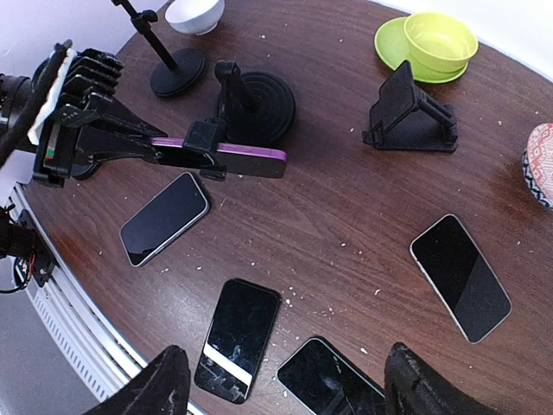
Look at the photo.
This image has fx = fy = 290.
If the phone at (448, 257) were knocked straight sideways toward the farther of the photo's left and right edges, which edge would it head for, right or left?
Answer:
left
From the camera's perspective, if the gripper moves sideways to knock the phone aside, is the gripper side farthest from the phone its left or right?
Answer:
left
